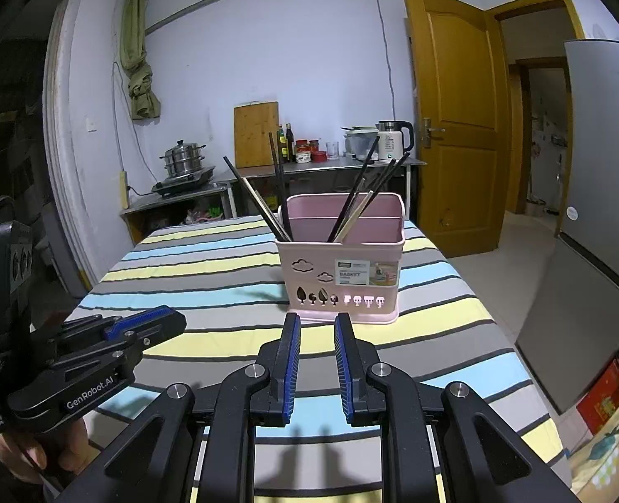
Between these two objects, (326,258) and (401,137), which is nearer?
(326,258)

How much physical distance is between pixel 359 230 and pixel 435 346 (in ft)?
0.540

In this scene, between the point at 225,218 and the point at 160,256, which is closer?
the point at 160,256

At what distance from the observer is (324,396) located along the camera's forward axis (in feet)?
0.718

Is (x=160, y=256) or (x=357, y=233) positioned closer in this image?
(x=357, y=233)

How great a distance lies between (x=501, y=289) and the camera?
130.7cm

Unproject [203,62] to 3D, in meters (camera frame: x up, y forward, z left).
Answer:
(1.324, 1.302, 0.748)

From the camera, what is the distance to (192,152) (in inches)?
53.12

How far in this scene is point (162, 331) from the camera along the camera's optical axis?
155 millimetres

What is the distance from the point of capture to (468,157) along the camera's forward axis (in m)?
1.366

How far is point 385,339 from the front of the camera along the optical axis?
0.276 m

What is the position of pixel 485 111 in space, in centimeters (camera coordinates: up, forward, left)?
(95.4, 121.4, -117.6)

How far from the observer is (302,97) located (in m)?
1.492

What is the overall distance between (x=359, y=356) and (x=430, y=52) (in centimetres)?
171.4

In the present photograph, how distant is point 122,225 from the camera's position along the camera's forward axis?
4.143ft

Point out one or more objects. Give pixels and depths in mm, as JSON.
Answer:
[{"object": "striped tablecloth", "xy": [201, 269], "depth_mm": 471}]

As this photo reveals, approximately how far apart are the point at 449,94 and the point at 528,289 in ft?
4.512

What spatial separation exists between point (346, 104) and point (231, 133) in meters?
0.810
